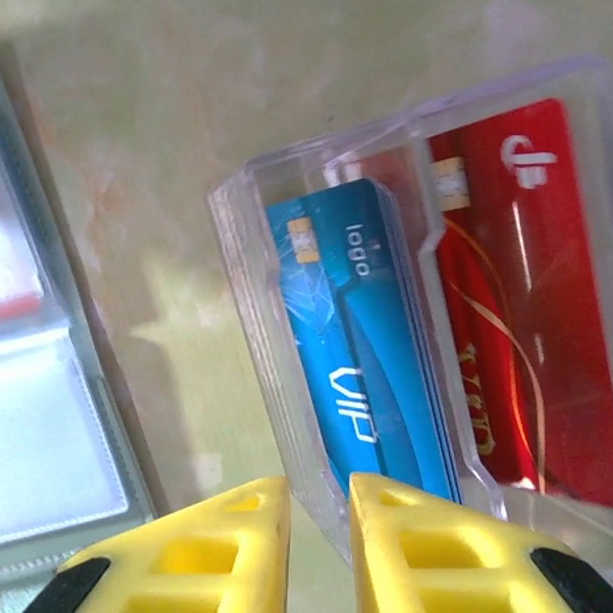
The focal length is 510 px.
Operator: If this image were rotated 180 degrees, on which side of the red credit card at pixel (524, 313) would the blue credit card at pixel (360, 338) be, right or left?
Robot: right
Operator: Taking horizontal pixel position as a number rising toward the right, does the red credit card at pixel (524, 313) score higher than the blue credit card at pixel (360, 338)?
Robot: yes
